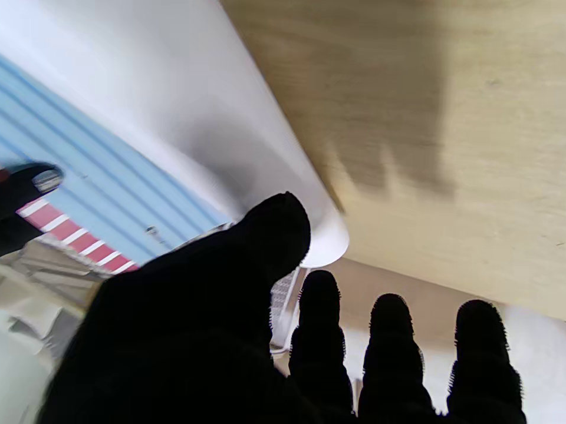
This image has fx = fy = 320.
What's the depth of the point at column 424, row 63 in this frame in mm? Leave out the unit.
96
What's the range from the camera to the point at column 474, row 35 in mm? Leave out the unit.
81
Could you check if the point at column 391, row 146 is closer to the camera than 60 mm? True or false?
false
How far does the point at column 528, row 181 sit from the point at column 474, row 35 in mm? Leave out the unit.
80
